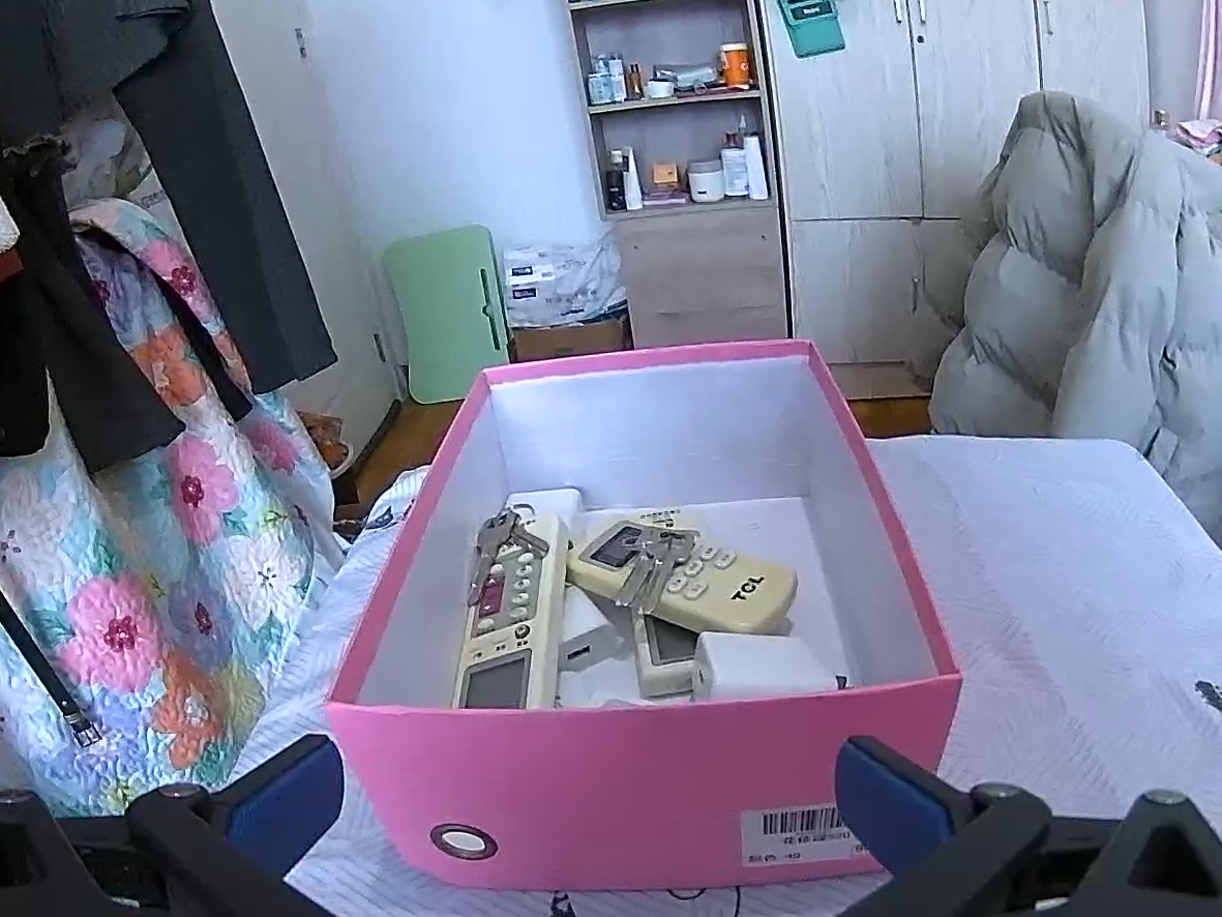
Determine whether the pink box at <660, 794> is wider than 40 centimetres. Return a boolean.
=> False
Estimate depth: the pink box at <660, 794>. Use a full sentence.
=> The camera depth at the pink box at <660, 794> is 24.5 centimetres.
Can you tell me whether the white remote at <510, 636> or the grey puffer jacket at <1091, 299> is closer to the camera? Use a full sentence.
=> Between the white remote at <510, 636> and the grey puffer jacket at <1091, 299>, the one more in the foreground is the white remote.
